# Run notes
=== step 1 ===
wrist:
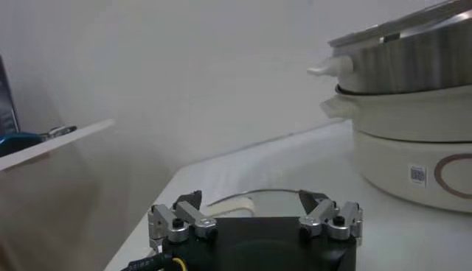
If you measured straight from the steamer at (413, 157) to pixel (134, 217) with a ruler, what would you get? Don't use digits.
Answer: Eighty-four centimetres
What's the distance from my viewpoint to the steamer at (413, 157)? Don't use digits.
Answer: Twenty-seven centimetres
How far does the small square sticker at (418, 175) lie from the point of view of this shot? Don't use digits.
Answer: Twenty-eight centimetres
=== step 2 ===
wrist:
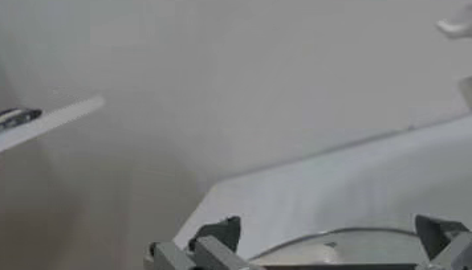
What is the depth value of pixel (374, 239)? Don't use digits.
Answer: Forty-three centimetres
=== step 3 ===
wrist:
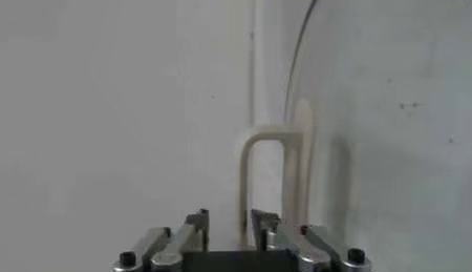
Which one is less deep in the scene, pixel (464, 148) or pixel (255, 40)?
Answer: Pixel (464, 148)
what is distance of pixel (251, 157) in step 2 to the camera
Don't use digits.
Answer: Seventy-eight centimetres
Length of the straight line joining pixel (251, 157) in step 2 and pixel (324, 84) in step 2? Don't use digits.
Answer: Eighteen centimetres
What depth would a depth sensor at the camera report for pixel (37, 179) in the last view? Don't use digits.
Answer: Sixty-two centimetres
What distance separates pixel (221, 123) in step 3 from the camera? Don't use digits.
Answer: Sixty-three centimetres
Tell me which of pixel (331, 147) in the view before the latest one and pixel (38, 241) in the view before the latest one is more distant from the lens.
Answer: Pixel (38, 241) in the view before the latest one
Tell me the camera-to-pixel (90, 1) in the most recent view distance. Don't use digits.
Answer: Fifty-seven centimetres
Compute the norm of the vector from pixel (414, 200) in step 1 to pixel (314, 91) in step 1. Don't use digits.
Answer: Forty-three centimetres
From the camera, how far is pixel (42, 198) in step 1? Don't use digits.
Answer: Eighty-five centimetres
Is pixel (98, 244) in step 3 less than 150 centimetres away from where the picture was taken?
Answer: Yep
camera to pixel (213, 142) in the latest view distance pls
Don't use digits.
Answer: Sixty-three centimetres
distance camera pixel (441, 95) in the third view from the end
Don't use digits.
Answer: Twenty-three centimetres
